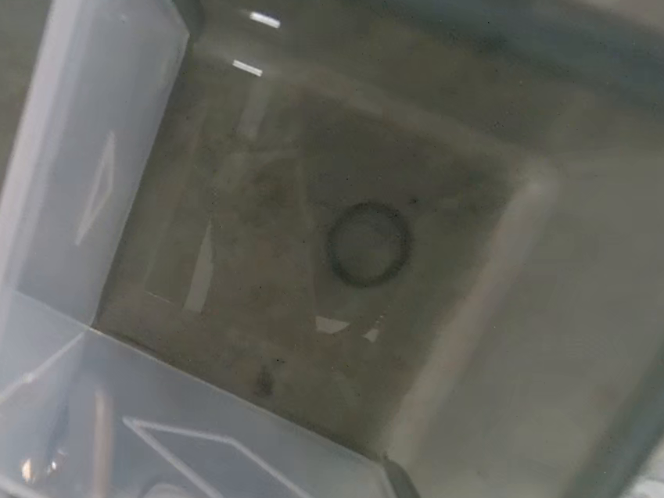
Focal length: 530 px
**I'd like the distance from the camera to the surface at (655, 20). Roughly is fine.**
12 cm

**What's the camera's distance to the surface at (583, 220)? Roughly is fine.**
12 cm

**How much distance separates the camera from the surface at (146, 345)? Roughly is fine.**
11 cm

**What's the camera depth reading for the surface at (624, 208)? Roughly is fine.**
12 cm

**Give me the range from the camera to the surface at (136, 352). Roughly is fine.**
11 cm

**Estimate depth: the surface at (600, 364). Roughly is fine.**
12 cm

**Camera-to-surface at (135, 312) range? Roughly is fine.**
11 cm

